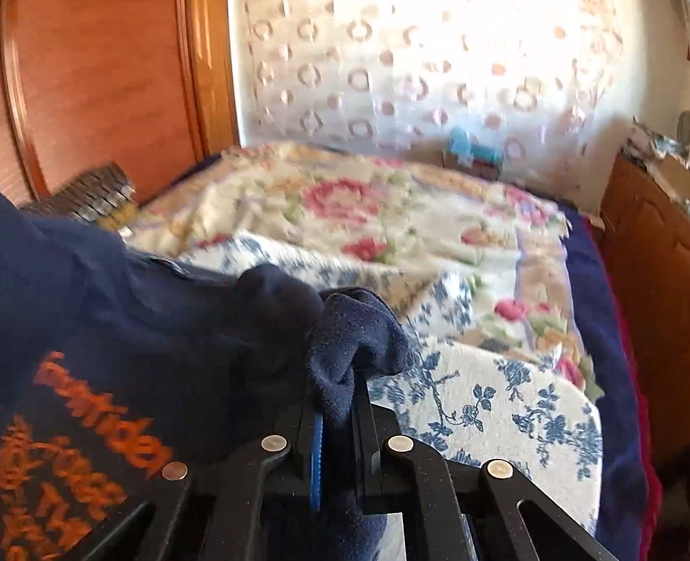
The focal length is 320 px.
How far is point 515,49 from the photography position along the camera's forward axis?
1.328 metres

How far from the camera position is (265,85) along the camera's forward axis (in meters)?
1.883

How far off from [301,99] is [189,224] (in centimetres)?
146.9

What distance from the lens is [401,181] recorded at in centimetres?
113.6

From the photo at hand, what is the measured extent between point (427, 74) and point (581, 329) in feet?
5.192

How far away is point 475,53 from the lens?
1430 millimetres

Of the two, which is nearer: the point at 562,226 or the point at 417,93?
the point at 562,226

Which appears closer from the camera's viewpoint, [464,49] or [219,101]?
[464,49]

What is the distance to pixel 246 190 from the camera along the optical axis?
1.014 m

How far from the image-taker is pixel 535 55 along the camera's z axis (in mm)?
1305

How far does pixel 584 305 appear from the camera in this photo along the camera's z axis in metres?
0.735

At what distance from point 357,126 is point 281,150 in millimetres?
791

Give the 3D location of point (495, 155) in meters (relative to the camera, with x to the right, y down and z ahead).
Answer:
(0.846, -0.711, 1.654)

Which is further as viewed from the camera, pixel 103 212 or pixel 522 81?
pixel 522 81

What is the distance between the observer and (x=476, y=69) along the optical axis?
1491 millimetres

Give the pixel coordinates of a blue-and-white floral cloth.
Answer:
(493, 403)

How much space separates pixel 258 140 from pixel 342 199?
1495mm

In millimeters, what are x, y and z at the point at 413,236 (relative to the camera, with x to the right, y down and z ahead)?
(181, -118, 873)

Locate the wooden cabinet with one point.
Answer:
(677, 267)

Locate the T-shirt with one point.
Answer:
(76, 310)

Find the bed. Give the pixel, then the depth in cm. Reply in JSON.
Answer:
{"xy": [594, 284], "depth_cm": 81.2}
